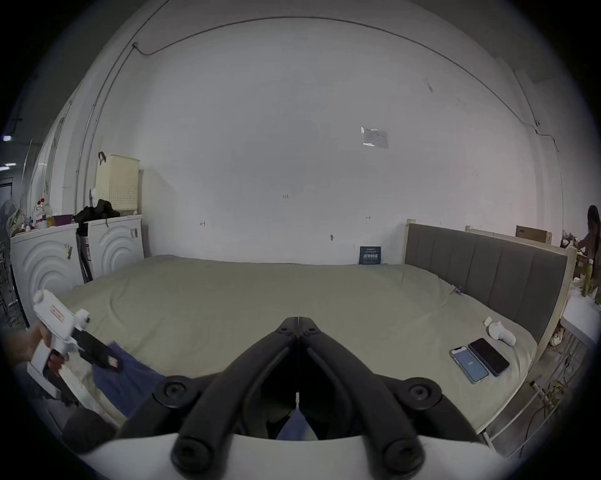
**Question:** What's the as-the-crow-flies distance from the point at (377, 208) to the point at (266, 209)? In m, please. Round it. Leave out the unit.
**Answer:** 0.8

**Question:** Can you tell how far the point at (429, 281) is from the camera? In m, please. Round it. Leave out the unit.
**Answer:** 0.8

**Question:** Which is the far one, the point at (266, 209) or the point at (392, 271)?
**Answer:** point at (266, 209)

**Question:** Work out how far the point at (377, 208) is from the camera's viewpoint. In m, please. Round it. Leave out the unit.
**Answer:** 1.2

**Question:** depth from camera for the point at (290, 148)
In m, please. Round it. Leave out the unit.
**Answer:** 1.2

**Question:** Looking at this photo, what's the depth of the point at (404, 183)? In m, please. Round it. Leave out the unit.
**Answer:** 1.2

